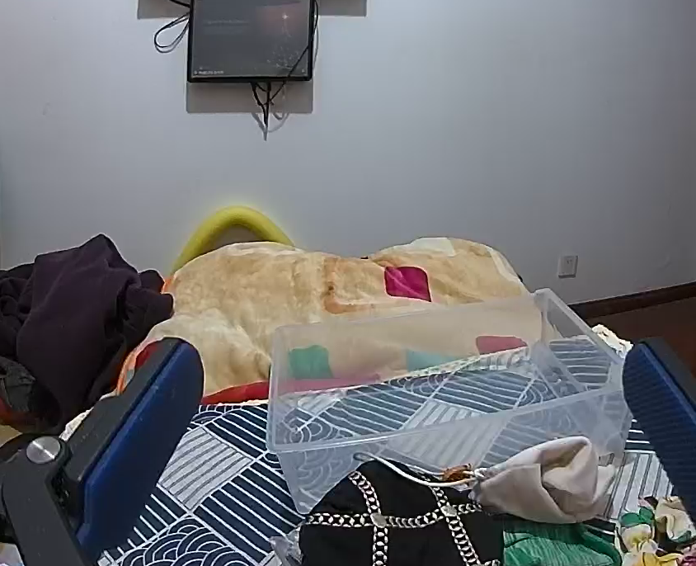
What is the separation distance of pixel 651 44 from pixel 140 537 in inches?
89.18

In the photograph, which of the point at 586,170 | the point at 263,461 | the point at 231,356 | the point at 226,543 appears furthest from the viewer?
the point at 586,170

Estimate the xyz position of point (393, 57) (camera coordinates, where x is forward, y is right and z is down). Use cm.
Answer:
(154.9, 14.1, -73.9)

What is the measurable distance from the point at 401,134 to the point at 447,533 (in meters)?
1.542

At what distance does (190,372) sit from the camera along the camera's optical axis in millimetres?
113

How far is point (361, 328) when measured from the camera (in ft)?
1.468

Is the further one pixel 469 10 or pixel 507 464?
pixel 469 10

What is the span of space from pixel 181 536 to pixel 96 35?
5.216ft

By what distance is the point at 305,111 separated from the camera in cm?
157.0

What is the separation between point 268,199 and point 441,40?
31.23 inches

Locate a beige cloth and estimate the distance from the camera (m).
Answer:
[545, 483], 0.253 m

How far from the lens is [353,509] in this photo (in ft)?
0.799

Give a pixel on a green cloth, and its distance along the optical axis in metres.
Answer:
[549,548], 0.244 metres

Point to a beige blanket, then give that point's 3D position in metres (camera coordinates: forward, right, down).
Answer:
[331,292], at (0.891, -0.028, 0.017)

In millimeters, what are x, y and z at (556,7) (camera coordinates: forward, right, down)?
(1556, 758, -1004)

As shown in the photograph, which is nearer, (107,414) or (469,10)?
(107,414)

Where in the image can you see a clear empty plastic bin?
(439, 391)

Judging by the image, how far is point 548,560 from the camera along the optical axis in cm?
23.6

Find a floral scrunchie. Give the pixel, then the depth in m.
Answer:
[656,540], 0.245 m

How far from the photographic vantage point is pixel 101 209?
1.567 m

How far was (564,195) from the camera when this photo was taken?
182.8cm

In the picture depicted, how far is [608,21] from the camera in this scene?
5.250 ft
